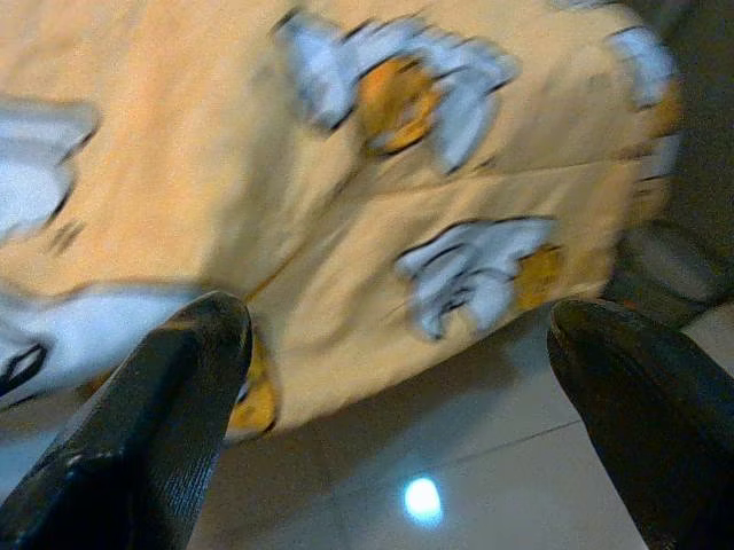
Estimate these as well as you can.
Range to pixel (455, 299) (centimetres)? 57.0 centimeters
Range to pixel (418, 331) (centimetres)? 53.3 centimeters
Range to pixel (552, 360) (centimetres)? 10.5 centimeters
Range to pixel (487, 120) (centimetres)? 55.2 centimeters
